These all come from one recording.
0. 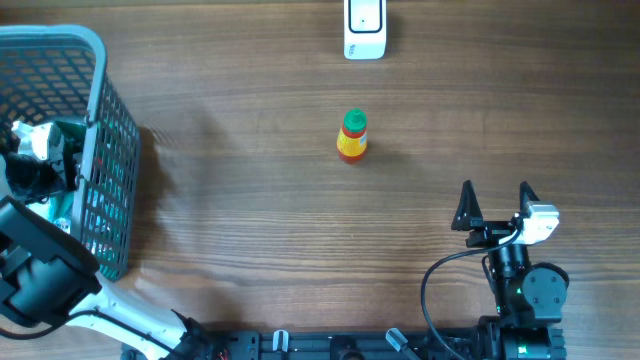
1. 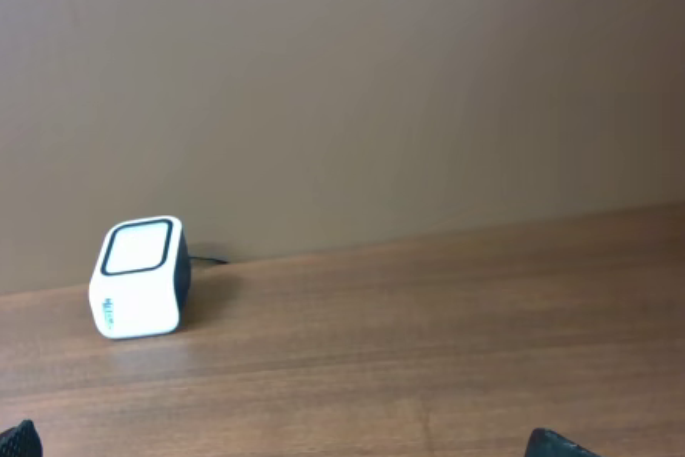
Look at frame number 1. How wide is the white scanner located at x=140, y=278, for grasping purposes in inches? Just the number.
4.0

